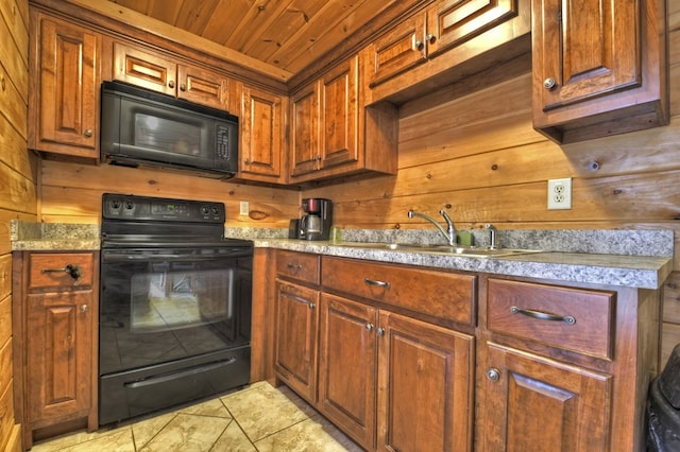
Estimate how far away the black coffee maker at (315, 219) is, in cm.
232.4
